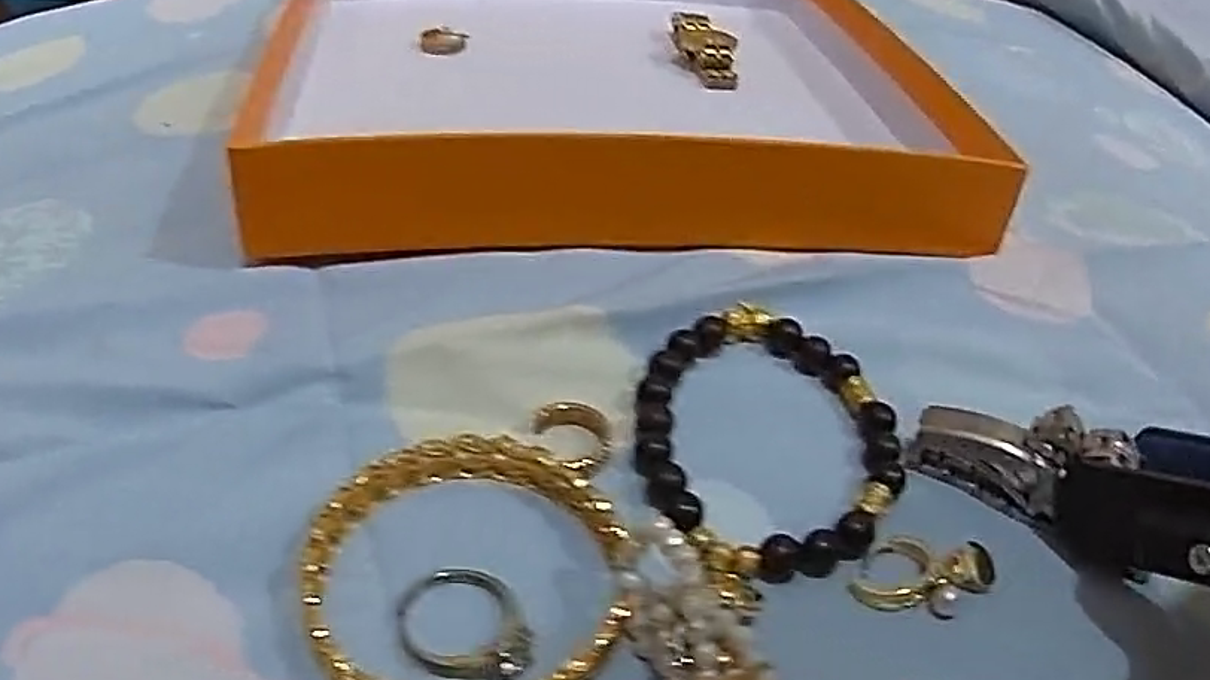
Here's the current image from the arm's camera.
### How far back from the lens is the orange box?
0.192m

### How far back from the lens is the jewelry @ (501, 658)?
0.146m

### how wide would u say the jewelry @ (501, 658) is
0.023m

### The jewelry @ (501, 658) is how far from the orange box @ (368, 146)?
0.119m

